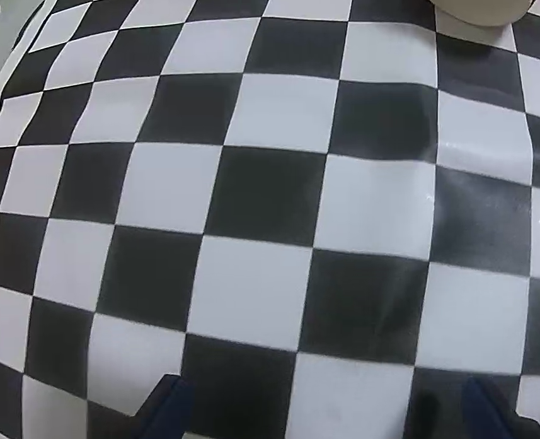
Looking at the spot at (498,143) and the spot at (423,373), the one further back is the spot at (498,143).
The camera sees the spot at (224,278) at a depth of fifteen centimetres.
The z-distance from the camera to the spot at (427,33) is seventeen centimetres.
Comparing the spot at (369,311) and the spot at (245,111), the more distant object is the spot at (245,111).
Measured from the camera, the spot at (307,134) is sixteen centimetres away.
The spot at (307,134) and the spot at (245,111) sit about three centimetres from each other.
